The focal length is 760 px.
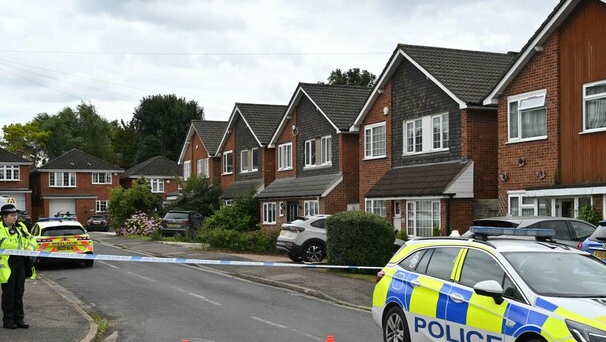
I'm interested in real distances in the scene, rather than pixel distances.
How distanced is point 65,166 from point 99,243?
38.7 meters

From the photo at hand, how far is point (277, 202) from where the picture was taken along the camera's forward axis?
38.4 metres

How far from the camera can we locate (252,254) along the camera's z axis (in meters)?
29.3

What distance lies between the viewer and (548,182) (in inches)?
846

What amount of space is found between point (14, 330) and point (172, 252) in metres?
18.7

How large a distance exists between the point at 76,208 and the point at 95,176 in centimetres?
403

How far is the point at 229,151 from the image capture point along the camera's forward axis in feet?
158

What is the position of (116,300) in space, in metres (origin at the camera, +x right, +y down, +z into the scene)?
(-3.97, 2.75, 16.12)

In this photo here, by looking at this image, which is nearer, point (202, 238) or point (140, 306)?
point (140, 306)

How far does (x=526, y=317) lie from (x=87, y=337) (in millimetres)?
6498

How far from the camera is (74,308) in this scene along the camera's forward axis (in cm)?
1409

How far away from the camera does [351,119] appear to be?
34.9m

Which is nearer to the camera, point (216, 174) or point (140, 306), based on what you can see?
point (140, 306)

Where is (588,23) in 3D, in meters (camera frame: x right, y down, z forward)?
(7.63, -3.94, 20.27)

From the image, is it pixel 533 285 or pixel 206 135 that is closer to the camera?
pixel 533 285

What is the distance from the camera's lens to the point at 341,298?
53.1ft

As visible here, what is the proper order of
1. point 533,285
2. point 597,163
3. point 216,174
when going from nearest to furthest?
point 533,285 < point 597,163 < point 216,174

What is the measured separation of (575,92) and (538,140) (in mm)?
1922

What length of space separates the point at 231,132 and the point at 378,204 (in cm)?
1961

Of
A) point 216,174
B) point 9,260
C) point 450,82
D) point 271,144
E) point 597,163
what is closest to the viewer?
point 9,260

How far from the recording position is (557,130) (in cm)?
2106

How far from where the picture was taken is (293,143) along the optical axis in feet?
127

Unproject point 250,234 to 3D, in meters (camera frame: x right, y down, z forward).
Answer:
(-2.12, 2.57, 30.67)
